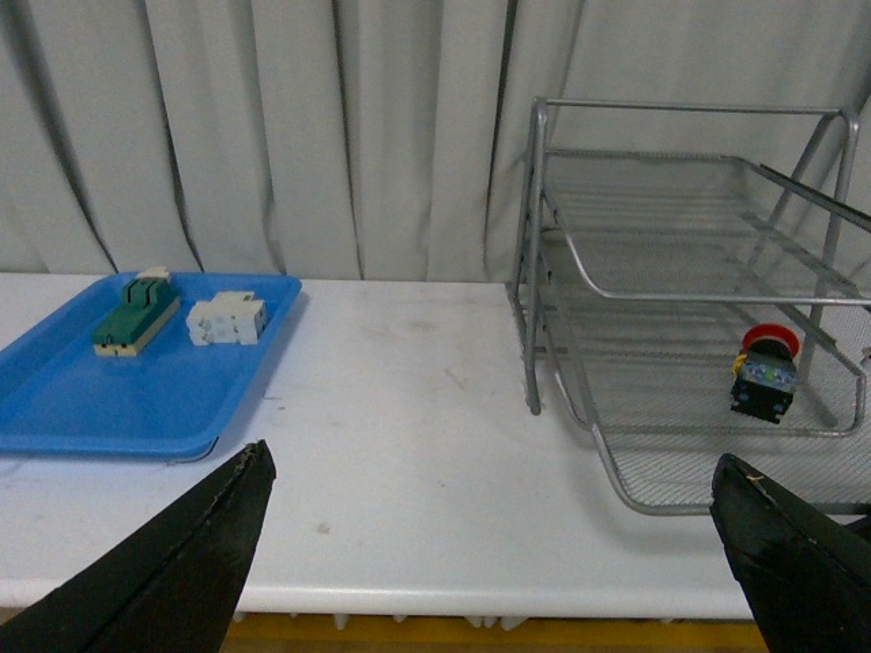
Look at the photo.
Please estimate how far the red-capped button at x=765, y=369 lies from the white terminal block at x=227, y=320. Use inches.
around 20.4 inches
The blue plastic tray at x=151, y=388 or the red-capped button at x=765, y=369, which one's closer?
the red-capped button
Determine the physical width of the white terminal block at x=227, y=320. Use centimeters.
around 8.8 centimeters
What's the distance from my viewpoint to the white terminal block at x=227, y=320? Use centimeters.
around 60.6 centimeters
